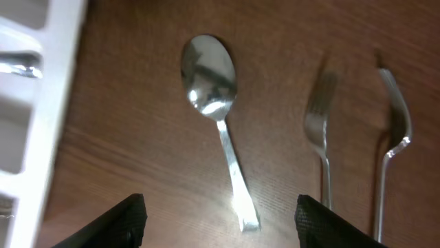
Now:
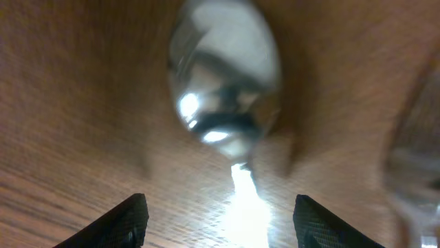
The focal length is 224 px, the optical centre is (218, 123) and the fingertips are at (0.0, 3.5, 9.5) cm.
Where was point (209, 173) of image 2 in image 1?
[206, 133]
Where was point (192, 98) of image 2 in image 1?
[195, 92]
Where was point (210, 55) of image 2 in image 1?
[203, 68]
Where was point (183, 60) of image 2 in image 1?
[189, 72]
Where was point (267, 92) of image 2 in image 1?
[232, 87]
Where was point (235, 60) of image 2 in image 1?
[215, 70]
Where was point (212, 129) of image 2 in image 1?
[205, 107]
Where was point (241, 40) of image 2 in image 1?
[217, 60]
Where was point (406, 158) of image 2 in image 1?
[313, 119]
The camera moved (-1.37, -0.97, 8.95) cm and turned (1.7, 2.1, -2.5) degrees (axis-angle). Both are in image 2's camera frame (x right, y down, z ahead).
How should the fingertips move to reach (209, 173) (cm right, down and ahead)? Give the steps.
In image 1: (206, 133)
Lens distortion: small
Without the rotation = (206, 133) rotated by (-1.7, -2.1, 2.5) degrees = (197, 139)
Disparity in y = 139 - 173 = -34 px
Pixels from centre = 139 - 123 = 16 px
Depth = (focal length * move down - pixels from centre * move ahead) / disparity = (224 * (-0.97) - 16 * 8.95) / (-34) = (-217.28 - 143.2) / (-34) = -360.48 / (-34) = 10.6 cm
Right of the camera = (x - centre x) * depth / focal length = (209 - 218) * 10.6 / 224 = -0.4 cm
Down from the camera = (y - centre y) * depth / focal length = (173 - 123) * 10.6 / 224 = 2.4 cm
From the fingertips = (right, down, depth) - fingertips = (-0.4, 2.4, 10.6) - (0.0, 3.5, 9.5) = (-0.4, -1.1, 1.1) cm
Between the fingers? maybe
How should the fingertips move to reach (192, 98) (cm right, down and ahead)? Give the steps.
In image 1: (195, 92)
Lens distortion: small
Without the rotation = (195, 92) rotated by (-1.7, -2.1, 2.5) degrees = (188, 97)
Disparity in x = 188 - 192 = -4 px, too small to triangulate
Depth by eye ≈ 9.5 cm
Right of the camera = (x - centre x) * depth / focal length = (192 - 218) * 9.5 / 224 = -1.1 cm
Down from the camera = (y - centre y) * depth / focal length = (98 - 123) * 9.5 / 224 = -1.1 cm
From the fingertips = (right, down, depth) - fingertips = (-1.1, -1.1, 9.5) - (0.0, 3.5, 9.5) = (-1.1, -4.6, 0.0) cm
Between the fingers? no
